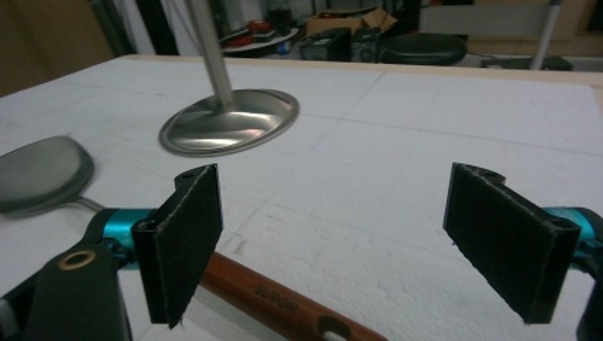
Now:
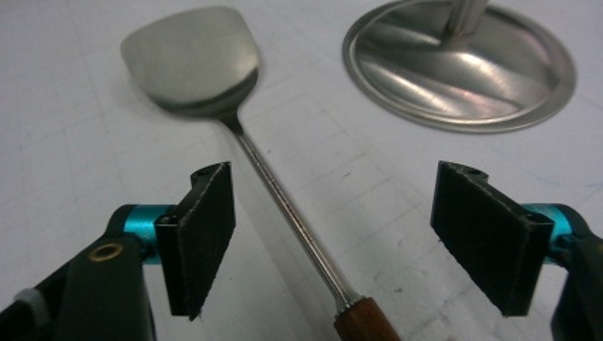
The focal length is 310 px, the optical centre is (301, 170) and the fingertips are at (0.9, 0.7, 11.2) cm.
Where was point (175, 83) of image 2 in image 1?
[19, 194]
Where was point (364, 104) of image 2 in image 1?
[177, 159]
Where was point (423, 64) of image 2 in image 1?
[209, 125]
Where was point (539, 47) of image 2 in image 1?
[274, 97]
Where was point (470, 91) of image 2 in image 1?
[242, 129]
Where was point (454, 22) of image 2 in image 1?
[220, 100]
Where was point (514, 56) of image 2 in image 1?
[262, 104]
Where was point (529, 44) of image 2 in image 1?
[270, 98]
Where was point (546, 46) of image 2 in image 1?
[278, 96]
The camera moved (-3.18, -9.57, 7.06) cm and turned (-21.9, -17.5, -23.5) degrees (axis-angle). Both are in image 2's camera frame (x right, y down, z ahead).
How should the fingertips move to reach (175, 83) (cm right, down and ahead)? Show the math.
Match in image 1: (19, 194)
Lens distortion: small
Corrected for the turn = (19, 194) rotated by (21.9, 17.5, 23.5) degrees = (172, -6)
Parallax in y = -6 - 83 = -89 px
Pixels from centre = -6 - 170 = -176 px
Depth = (focal length * move down - pixels from centre * move ahead) / parallax = (310 * (-9.57) - (-176) * 7.06) / (-89) = (-2966.7 - (-1242.56)) / (-89) = -1724.14 / (-89) = 19.4 cm
Right of the camera = (x - centre x) * depth / focal length = (175 - 301) * 19.4 / 310 = -7.9 cm
Down from the camera = (y - centre y) * depth / focal length = (83 - 170) * 19.4 / 310 = -5.4 cm
From the fingertips = (right, down, depth) - fingertips = (-7.9, -5.4, 19.4) - (0.9, 0.7, 11.2) = (-8.8, -6.1, 8.2) cm
Between the fingers? no
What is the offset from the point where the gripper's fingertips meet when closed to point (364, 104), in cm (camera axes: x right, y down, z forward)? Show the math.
Match in image 1: (177, 159)
Lens distortion: small
Corrected for the turn = (177, 159) rotated by (21.9, 17.5, 23.5) degrees = (308, 7)
Parallax in y = 7 - 104 = -97 px
Pixels from centre = 7 - 170 = -163 px
Depth = (focal length * move down - pixels from centre * move ahead) / parallax = (310 * (-9.57) - (-163) * 7.06) / (-97) = (-2966.7 - (-1150.78)) / (-97) = -1815.92 / (-97) = 18.7 cm
Right of the camera = (x - centre x) * depth / focal length = (364 - 301) * 18.7 / 310 = 3.8 cm
Down from the camera = (y - centre y) * depth / focal length = (104 - 170) * 18.7 / 310 = -4.0 cm
From the fingertips = (right, down, depth) - fingertips = (3.8, -4.0, 18.7) - (0.9, 0.7, 11.2) = (2.9, -4.7, 7.5) cm
Between the fingers? no
